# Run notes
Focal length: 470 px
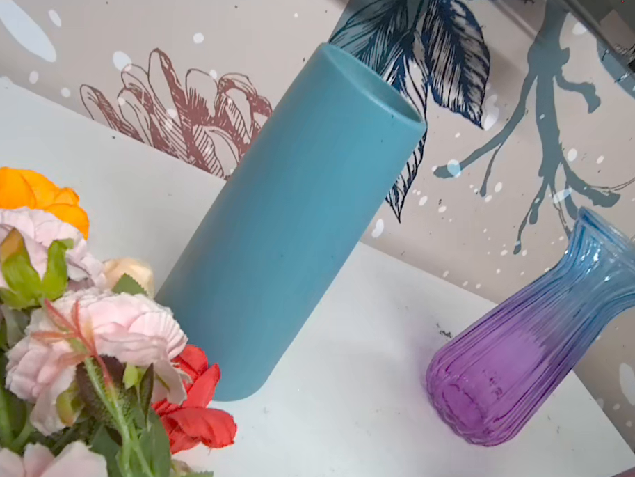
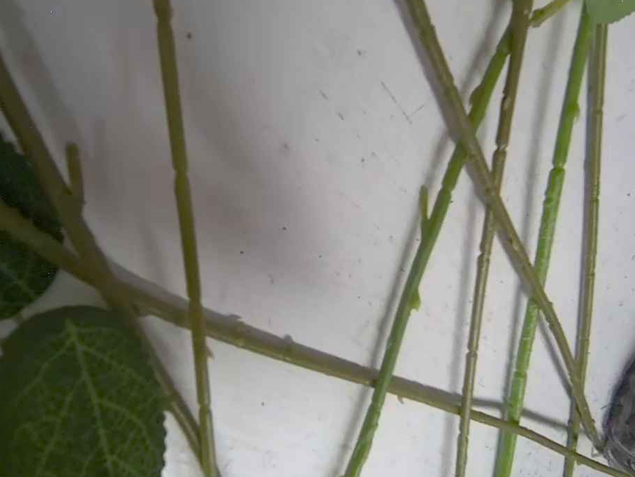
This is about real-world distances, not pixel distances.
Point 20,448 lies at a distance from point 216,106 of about 0.076 meters.
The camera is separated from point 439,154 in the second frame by 0.157 meters.
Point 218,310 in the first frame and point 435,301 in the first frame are 0.463 meters apart.
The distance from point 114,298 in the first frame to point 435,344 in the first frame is 0.456 meters.
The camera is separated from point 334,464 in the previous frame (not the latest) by 0.339 meters.
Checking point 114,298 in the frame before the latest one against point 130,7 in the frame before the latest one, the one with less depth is point 114,298 in the frame before the latest one.
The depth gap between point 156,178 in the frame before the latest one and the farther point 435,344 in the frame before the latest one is 0.085 meters.
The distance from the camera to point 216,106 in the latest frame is 0.112 meters.
